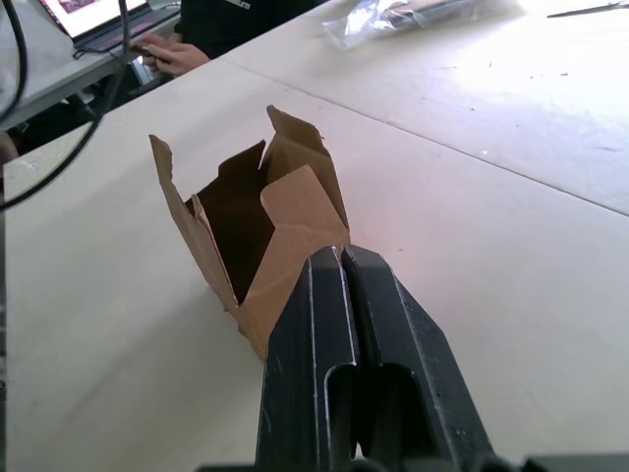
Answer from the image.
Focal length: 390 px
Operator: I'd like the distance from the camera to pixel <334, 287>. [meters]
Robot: 0.074
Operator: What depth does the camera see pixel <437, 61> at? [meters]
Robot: 0.415
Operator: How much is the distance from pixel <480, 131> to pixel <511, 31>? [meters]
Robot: 0.192
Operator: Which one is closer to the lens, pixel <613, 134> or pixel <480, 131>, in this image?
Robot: pixel <613, 134>
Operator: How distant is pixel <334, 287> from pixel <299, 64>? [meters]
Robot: 0.495
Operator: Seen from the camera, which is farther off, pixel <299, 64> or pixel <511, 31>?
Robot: pixel <299, 64>
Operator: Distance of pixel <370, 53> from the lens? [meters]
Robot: 0.475
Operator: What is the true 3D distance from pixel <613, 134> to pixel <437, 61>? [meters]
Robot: 0.207
